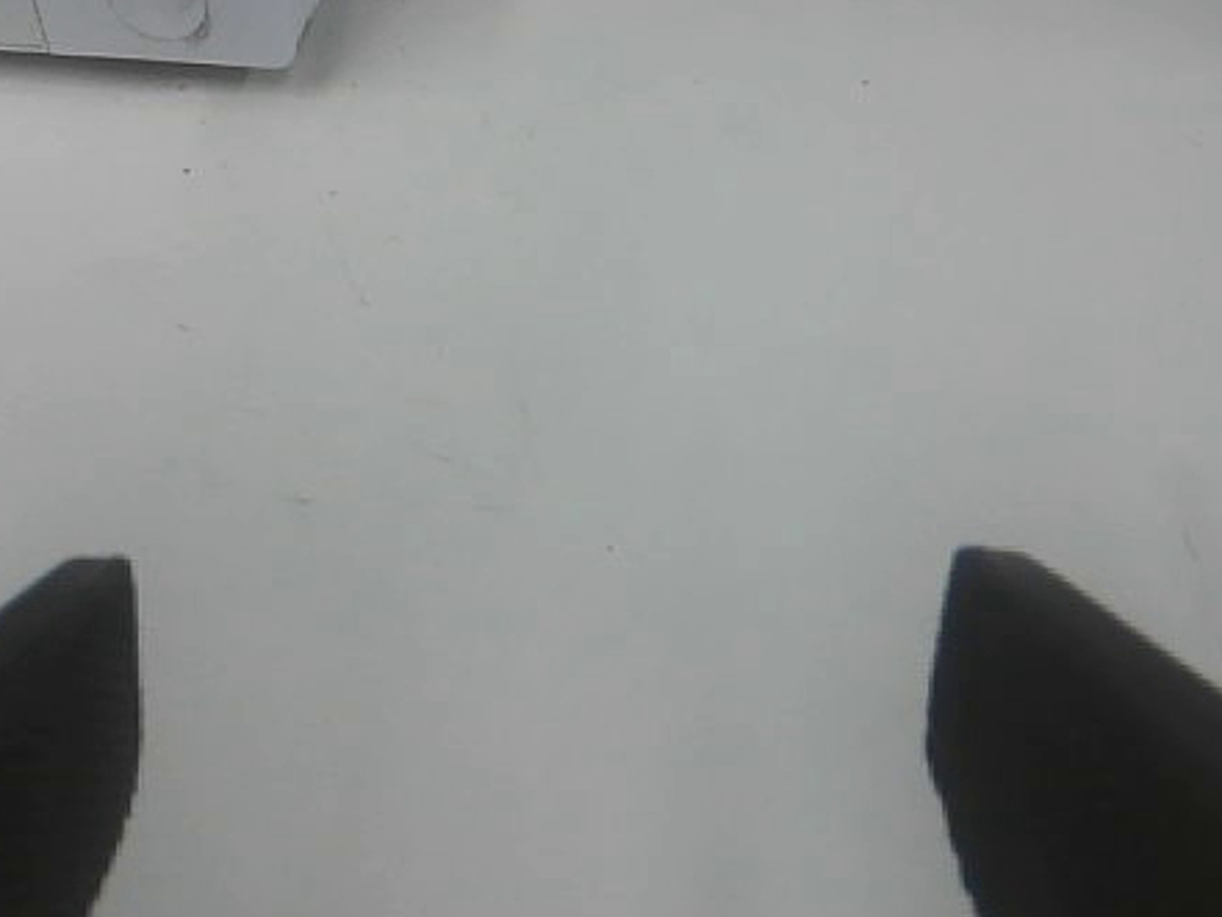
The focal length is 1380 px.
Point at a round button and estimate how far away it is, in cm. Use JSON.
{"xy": [159, 1], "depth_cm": 50.7}
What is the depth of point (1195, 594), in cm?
40.3
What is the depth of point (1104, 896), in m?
0.092
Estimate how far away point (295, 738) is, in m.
0.368
